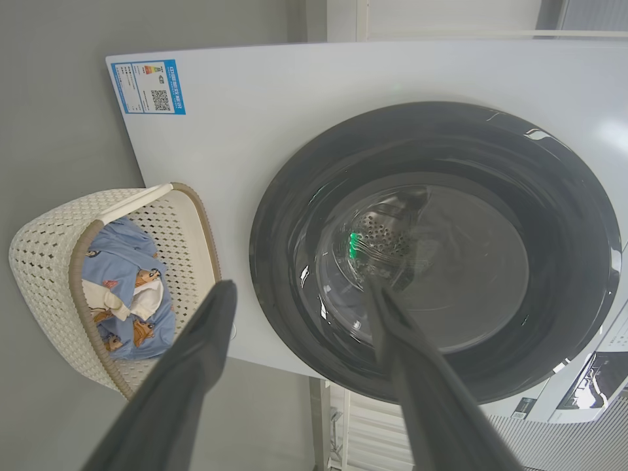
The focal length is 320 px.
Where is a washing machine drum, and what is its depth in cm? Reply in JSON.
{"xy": [435, 198], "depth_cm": 42.9}
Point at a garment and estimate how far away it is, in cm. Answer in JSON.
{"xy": [123, 270], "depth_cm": 41.4}
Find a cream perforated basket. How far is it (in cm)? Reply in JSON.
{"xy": [48, 247], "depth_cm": 32.3}
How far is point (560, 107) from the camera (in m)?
0.31
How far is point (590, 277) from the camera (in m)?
0.36
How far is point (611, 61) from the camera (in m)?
0.28
